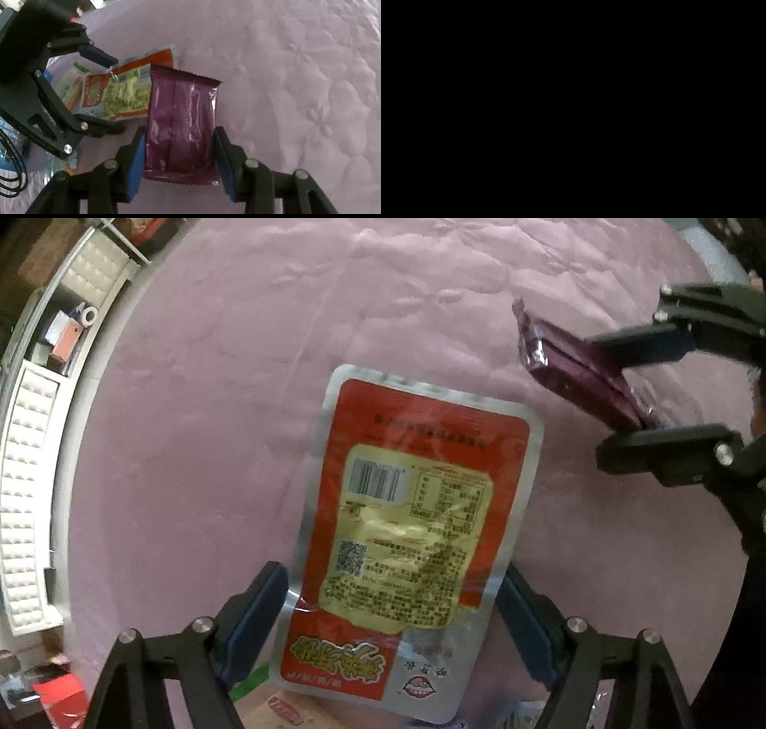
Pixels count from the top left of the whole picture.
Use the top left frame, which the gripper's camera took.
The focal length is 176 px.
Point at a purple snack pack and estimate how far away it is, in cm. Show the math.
Location: (180, 120)
Edge pixels: (147, 123), (214, 127)
Span in the image = √((214 - 147)² + (127 - 123)²) = 67 px
Actual span ≈ 4.4 cm
Distance = focal length · actual span / span in the image = 176 · 4.4 / 67 = 11.6 cm
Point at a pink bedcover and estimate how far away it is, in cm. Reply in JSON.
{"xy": [294, 62], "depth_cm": 14.3}
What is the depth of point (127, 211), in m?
0.125
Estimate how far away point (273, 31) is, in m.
0.170
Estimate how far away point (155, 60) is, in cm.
20.0
